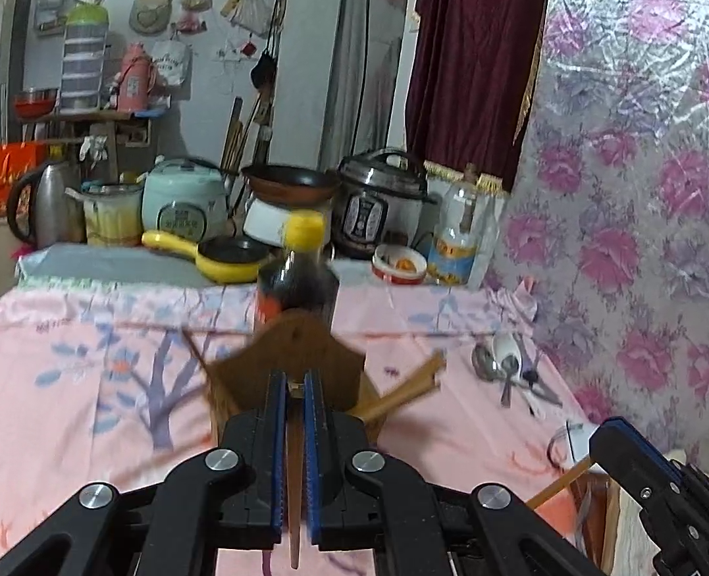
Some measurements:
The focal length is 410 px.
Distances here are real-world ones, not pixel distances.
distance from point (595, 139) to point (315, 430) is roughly 717 mm
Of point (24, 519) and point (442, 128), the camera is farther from point (442, 128).
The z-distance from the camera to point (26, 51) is 1506 mm.
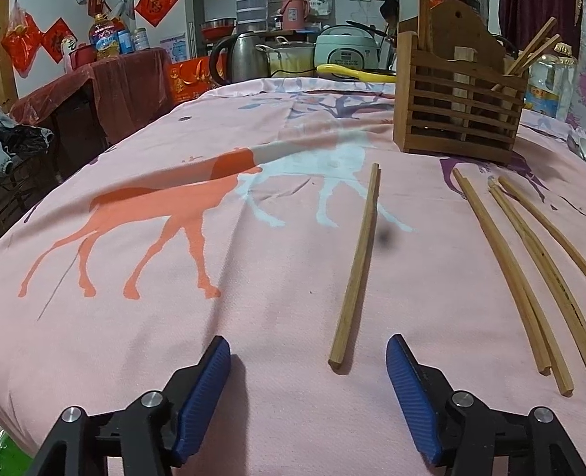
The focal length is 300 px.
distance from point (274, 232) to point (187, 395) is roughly 127 mm
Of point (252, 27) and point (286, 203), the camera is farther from point (252, 27).
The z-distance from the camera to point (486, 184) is 240 mm.
